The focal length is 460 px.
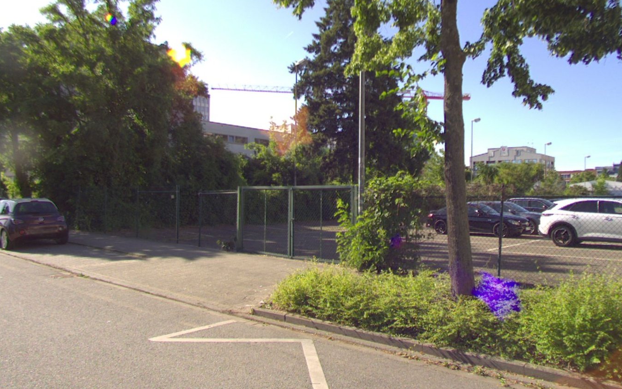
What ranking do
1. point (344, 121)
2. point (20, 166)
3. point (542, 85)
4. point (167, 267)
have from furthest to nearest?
point (344, 121)
point (20, 166)
point (167, 267)
point (542, 85)

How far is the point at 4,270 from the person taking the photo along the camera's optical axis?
420 inches

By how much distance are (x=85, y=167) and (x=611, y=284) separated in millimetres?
19766

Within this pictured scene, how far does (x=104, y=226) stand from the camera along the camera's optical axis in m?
20.6

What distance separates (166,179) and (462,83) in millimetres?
21551

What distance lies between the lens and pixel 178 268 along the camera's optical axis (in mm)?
10431

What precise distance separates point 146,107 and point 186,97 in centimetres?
534

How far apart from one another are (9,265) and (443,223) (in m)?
10.2

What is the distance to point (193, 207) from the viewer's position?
23.8 m

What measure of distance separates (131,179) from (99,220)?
9.50ft

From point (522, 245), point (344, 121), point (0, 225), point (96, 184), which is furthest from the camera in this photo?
point (344, 121)

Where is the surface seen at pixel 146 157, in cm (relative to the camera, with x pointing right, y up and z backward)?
(-805, 178, -2307)

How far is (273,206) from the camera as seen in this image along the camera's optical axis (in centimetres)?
2843

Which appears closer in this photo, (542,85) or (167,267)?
(542,85)

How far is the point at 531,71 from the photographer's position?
5440 millimetres

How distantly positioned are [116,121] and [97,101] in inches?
101

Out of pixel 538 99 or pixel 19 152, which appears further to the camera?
pixel 19 152

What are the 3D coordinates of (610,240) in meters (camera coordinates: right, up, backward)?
(9.50, -1.43, -14.24)

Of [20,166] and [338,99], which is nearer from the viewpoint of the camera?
[20,166]

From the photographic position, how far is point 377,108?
121 ft

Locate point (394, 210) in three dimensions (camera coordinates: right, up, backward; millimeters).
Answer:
(1706, -320, -9277)

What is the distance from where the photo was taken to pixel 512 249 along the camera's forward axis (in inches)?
577

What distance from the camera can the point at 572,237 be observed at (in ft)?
49.1
